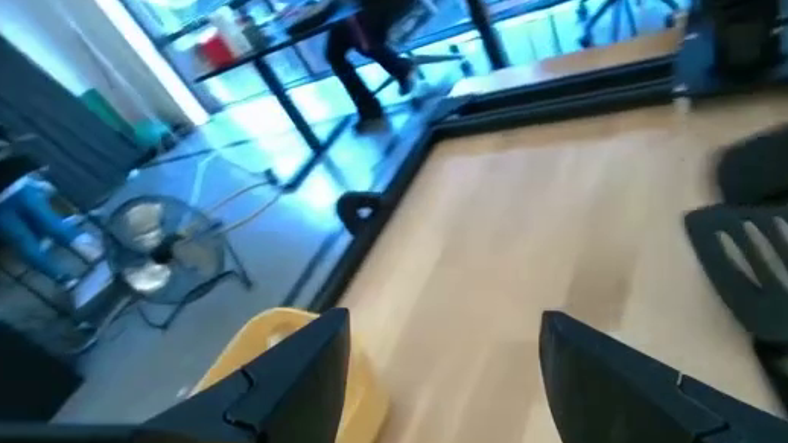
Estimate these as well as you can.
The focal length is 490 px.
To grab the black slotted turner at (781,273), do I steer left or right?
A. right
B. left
A. right
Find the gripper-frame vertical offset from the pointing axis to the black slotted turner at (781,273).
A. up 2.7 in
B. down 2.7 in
B. down 2.7 in
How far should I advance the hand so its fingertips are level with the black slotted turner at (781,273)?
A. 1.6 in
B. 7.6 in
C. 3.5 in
B. 7.6 in
